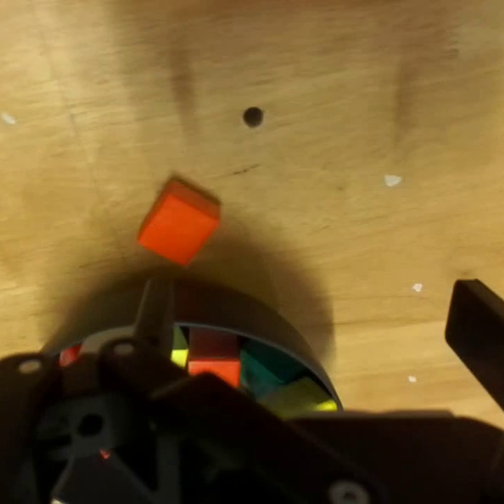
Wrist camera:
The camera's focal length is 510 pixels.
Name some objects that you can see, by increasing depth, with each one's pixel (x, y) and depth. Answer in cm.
1. orange cube: [182, 219], 24.2 cm
2. green block: [285, 369], 26.8 cm
3. green block: [255, 376], 27.2 cm

